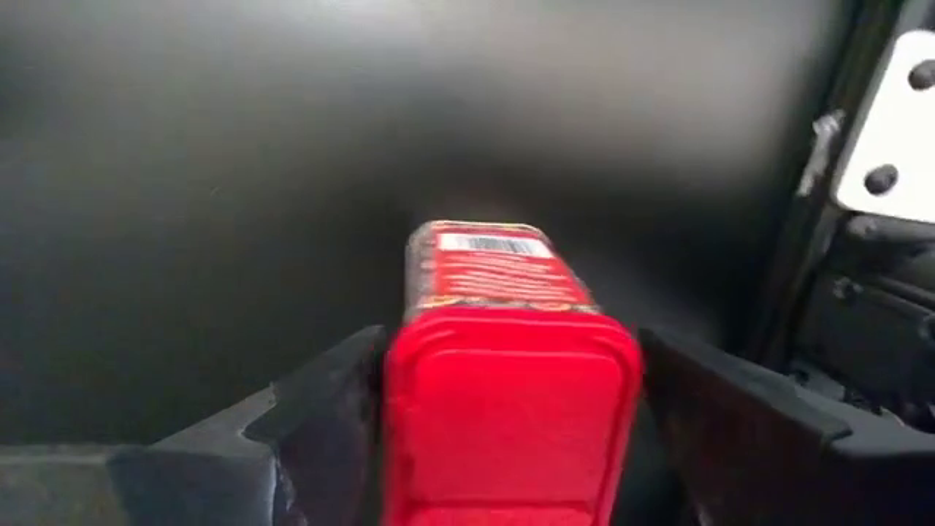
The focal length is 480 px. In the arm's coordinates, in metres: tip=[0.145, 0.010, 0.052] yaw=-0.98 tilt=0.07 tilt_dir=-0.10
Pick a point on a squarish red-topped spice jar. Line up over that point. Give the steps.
Squarish red-topped spice jar: at (509, 383)
Where the gripper would land: (519, 346)
Error right in the image ~ -0.005 m
Error up in the image ~ 0.005 m, after correcting for the viewing angle (in raw pixels, the point is below the landing spot)
Image right, in the arm's axes = (cos(yaw), sin(yaw)) = (cos(-0.98), sin(-0.98)) = (0.557, -0.830)
Image up, in the arm's axes = (-sin(yaw), cos(yaw)) = (0.830, 0.557)
Move = error right * image right + error up * image up = -0.005 * (0.557, -0.830) + 0.005 * (0.830, 0.557) = (0.001, 0.007) m
New position = tip + move = (0.145, 0.010) + (0.001, 0.007) = (0.146, 0.017) m
Distance to move = sqrt(0.001**2 + 0.007**2) = 0.007 m
Lined up before the move (within 0.02 m)? 0.007 < 0.02, so yes
